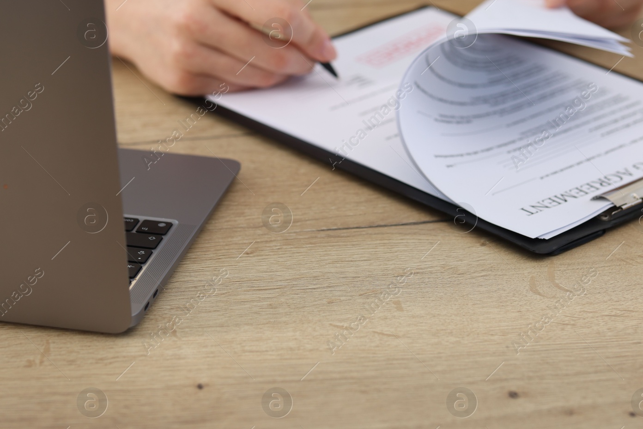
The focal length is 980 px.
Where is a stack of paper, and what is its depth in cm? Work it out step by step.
Position in the image: (542, 22)
Opposite edges: (475, 8), (629, 40)
Span in pixels = √((629 − 475)² + (40 − 8)²) = 157 px
True span ≈ 12.0 cm
Depth = focal length × true span / span in pixels = 980 × 12.0 / 157 = 74.9 cm
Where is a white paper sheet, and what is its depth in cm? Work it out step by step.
Position in the image: (353, 96)
Opposite edges: (280, 130), (455, 16)
Span in pixels = √((455 − 280)² + (130 − 16)²) = 209 px
True span ≈ 16.6 cm
Depth = focal length × true span / span in pixels = 980 × 16.6 / 209 = 77.8 cm
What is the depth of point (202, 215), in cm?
64.7
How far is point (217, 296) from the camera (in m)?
0.593
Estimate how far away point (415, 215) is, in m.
0.656
